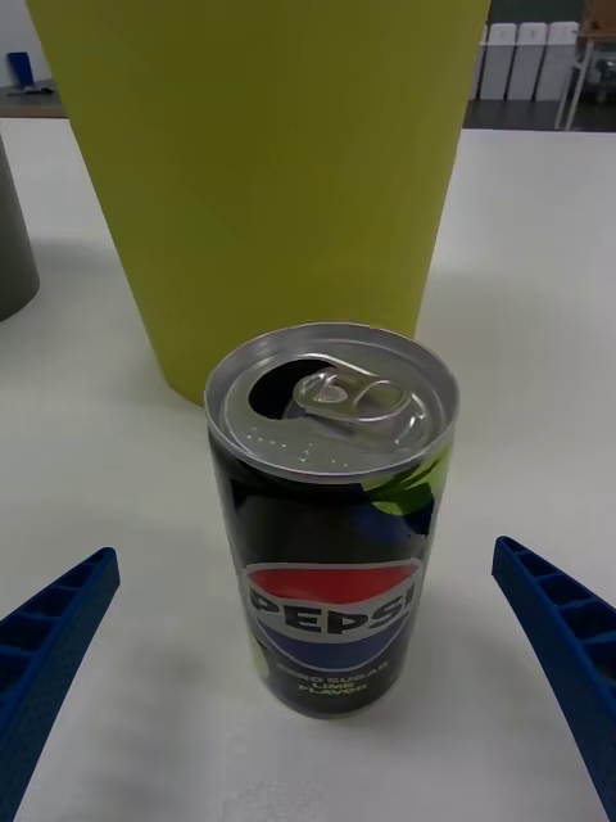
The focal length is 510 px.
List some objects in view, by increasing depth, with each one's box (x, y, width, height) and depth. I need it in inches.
- black pepsi can: [205, 322, 253, 395]; 3.7 in
- yellow-green bucket: [30, 0, 458, 402]; 6.9 in
- blue plastic object: [6, 51, 29, 38]; 68.7 in
- white bin: [535, 22, 44, 79]; 141.9 in
- white bin: [507, 22, 41, 78]; 142.2 in
- white bin: [480, 23, 37, 77]; 144.4 in

